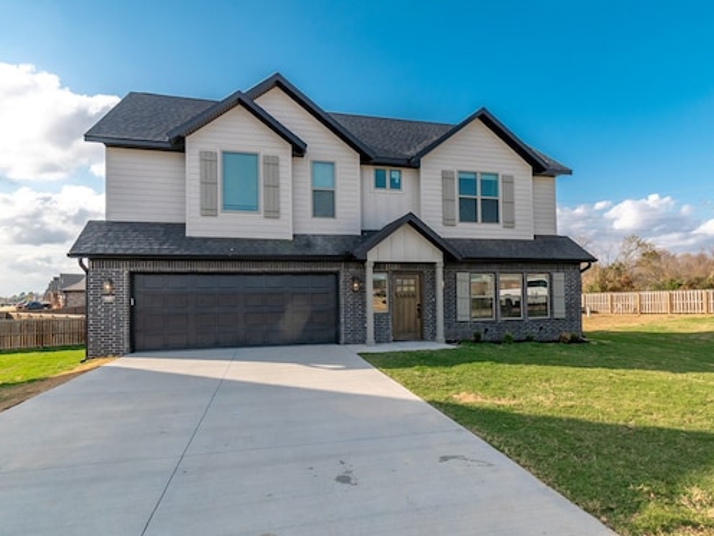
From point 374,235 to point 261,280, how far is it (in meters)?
3.67

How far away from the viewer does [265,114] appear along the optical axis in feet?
37.5

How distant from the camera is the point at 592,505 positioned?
3.30 meters

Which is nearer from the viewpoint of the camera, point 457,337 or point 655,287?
point 457,337

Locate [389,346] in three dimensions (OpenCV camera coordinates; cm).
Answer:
(90, 229, 1172)

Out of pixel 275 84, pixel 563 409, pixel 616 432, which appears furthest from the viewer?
pixel 275 84

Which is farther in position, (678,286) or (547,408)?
(678,286)

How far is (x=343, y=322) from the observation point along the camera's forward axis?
475 inches

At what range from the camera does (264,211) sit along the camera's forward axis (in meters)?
11.7

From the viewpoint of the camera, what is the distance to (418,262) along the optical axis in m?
12.5

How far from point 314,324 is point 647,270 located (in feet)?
117

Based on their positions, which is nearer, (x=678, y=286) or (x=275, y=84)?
(x=275, y=84)

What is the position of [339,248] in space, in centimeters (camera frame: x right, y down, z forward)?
(-60, -60, 1196)

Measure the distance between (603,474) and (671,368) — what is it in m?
7.47

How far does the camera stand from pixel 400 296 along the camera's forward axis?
1274cm

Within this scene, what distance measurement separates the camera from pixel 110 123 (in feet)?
37.1

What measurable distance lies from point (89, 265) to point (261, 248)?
4549 millimetres

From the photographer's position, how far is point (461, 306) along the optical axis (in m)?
13.3

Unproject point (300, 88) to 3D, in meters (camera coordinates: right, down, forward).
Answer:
(-1.87, -5.74, 12.51)

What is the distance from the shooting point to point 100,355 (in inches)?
404

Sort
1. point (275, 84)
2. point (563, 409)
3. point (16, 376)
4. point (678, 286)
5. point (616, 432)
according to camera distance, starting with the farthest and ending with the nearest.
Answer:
point (678, 286), point (275, 84), point (16, 376), point (563, 409), point (616, 432)

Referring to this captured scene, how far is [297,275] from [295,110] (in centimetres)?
523

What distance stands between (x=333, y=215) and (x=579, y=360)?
307 inches
